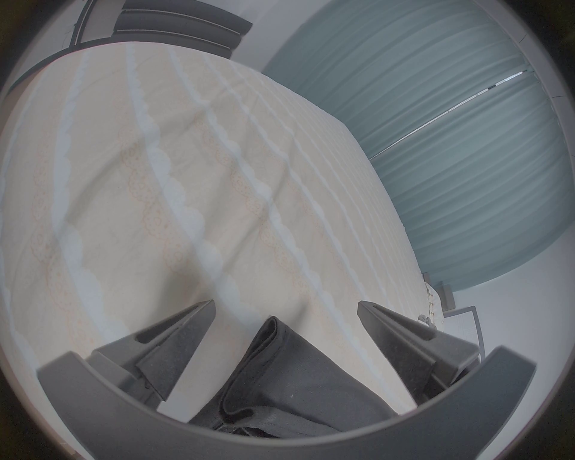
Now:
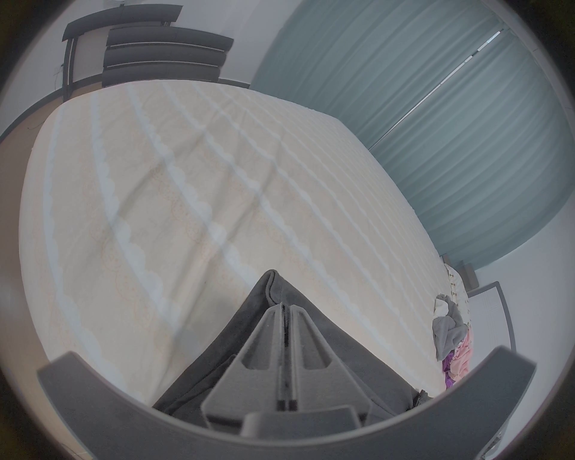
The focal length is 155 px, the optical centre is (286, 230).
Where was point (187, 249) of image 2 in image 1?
[165, 285]
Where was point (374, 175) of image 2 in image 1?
[375, 189]
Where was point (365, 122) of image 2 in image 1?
[370, 133]
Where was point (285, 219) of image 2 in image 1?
[296, 239]
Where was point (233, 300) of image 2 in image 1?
[230, 354]
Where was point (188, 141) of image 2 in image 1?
[184, 117]
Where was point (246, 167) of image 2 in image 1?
[254, 163]
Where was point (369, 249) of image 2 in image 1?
[371, 273]
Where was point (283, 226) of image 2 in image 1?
[294, 249]
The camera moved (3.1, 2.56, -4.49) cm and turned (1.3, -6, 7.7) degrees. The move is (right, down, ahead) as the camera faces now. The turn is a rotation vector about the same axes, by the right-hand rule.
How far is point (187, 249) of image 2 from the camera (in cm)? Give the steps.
Same point in image 1: (165, 285)
Lens distortion: too large to triangulate
Estimated depth: about 12.6 cm
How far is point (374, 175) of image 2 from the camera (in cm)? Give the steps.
Same point in image 1: (375, 189)
Lens distortion: too large to triangulate
Estimated depth: about 65.7 cm
